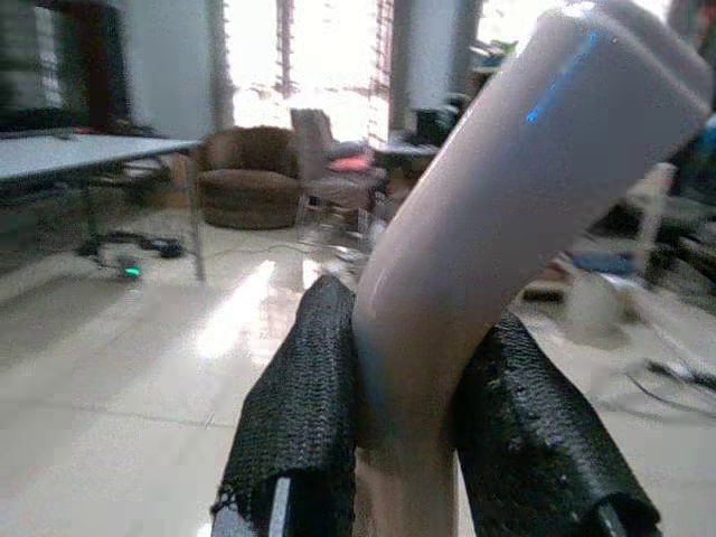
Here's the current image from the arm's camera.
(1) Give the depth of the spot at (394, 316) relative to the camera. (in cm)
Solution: It's about 7.0 cm away.
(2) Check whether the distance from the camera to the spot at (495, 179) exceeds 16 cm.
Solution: no
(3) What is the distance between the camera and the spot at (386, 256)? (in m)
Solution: The camera is 0.074 m from the spot at (386, 256).
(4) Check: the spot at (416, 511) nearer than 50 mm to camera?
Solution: no
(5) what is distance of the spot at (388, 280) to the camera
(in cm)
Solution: Looks like 7.1 cm.
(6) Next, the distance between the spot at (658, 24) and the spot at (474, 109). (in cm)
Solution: approx 2.8 cm
